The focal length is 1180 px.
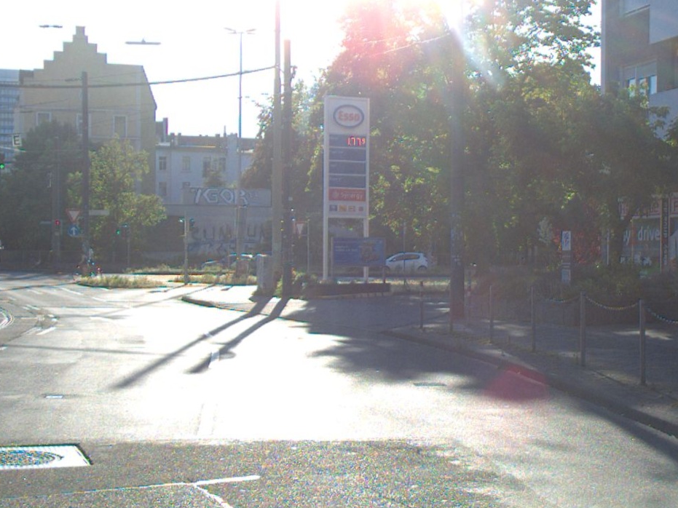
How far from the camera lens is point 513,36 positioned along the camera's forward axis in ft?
174

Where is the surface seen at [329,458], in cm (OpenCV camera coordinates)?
(-7, 149, 905)

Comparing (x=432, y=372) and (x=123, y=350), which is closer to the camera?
(x=432, y=372)

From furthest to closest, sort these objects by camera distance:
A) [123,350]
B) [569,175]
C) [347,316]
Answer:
[347,316]
[569,175]
[123,350]

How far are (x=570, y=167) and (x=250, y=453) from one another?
1995cm

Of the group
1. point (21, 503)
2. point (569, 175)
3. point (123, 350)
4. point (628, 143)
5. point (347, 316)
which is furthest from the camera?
point (347, 316)

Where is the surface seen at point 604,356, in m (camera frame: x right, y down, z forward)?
(3.91, 1.44, 17.07)

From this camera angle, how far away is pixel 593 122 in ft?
82.9

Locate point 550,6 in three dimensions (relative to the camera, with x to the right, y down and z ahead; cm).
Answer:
(995, -1118, 5486)

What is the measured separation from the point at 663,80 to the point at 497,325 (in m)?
12.2

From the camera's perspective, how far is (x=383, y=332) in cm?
2472

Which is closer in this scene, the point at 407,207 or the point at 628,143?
the point at 628,143

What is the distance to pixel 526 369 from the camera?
15.7 meters

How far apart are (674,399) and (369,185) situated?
34.8 metres

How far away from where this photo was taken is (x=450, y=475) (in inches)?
326

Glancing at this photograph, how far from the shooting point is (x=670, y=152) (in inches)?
1076

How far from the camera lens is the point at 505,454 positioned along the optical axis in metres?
9.00

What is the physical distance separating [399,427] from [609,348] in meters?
8.36

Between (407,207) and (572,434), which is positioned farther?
(407,207)

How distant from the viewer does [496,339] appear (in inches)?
808

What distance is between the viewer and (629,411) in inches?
455

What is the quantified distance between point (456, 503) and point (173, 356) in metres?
10.9

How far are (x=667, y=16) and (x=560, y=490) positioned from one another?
26.1 metres
